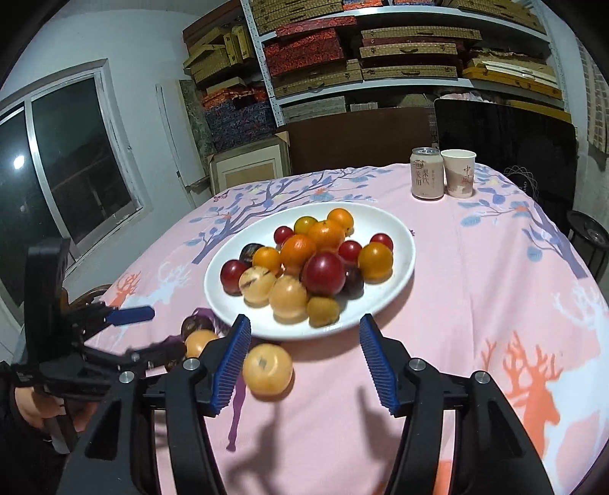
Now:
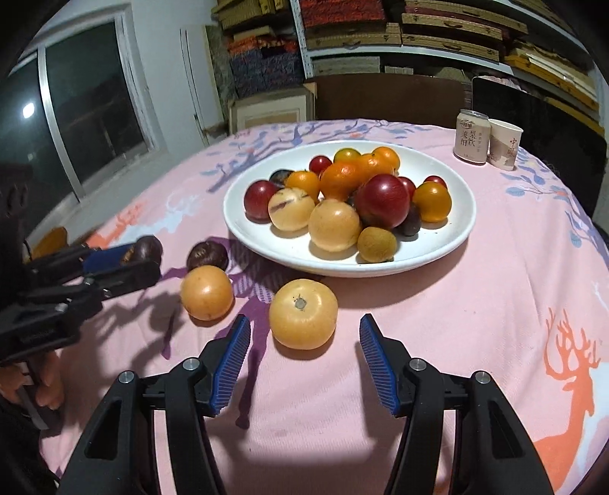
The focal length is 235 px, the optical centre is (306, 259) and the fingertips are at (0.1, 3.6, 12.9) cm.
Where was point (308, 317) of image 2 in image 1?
[268, 373]
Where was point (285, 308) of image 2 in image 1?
[252, 367]
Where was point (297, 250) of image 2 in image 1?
[263, 320]
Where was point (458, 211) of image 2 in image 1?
[401, 262]
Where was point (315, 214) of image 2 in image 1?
[273, 290]
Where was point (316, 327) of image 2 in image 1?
[275, 379]
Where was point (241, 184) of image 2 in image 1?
[218, 261]
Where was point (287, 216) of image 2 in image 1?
[254, 291]
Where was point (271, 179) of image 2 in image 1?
[241, 256]
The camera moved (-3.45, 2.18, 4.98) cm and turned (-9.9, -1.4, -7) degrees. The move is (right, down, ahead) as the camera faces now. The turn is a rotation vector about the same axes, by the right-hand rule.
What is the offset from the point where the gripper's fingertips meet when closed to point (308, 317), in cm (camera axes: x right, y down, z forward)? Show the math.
Match in image 1: (268, 373)
Lens distortion: too large to triangulate
Depth ≈ 12.5 cm
Right of the camera = (x - centre x) · depth / focal length = (308 - 306) · 12.5 / 235 = 0.1 cm
Down from the camera = (y - centre y) · depth / focal length = (317 - 259) · 12.5 / 235 = 3.1 cm
Offset = (right, down, depth) - fingertips = (0.1, 3.1, 12.5) - (0.1, 3.6, 12.9) = (0.0, -0.5, -0.4) cm
If I closed now, would that point be between the fingertips? yes
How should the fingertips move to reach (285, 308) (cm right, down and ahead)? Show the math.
Match in image 1: (252, 367)
Lens distortion: too large to triangulate
Depth ≈ 13.2 cm
Right of the camera = (x - centre x) · depth / focal length = (285 - 306) · 13.2 / 235 = -1.2 cm
Down from the camera = (y - centre y) · depth / focal length = (308 - 259) · 13.2 / 235 = 2.8 cm
Offset = (right, down, depth) - fingertips = (-1.2, 2.8, 13.2) - (0.1, 3.6, 12.9) = (-1.3, -0.8, 0.3) cm
If I closed now, would that point be between the fingertips? yes
